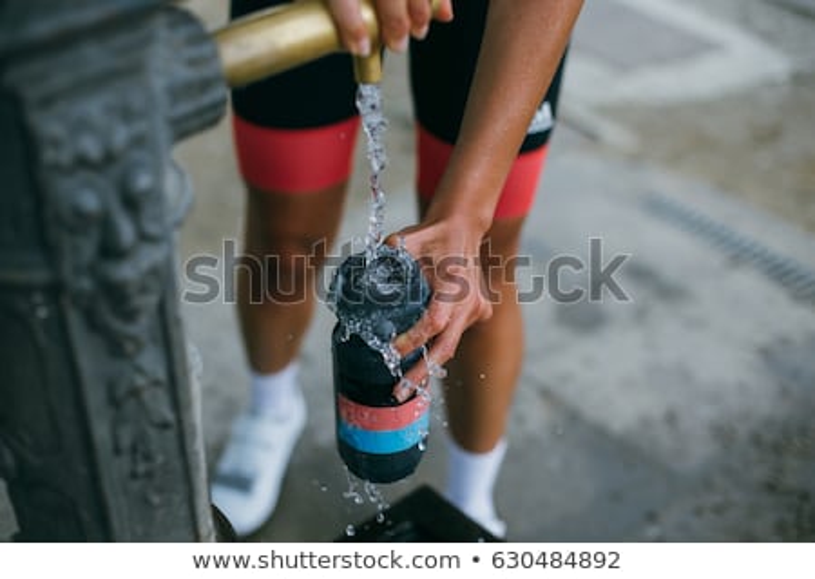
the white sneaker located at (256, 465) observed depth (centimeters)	174.4
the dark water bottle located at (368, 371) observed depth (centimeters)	121.0
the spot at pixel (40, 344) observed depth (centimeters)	101.2
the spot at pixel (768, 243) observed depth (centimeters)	218.7
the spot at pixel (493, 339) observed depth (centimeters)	156.0
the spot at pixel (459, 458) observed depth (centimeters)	165.7
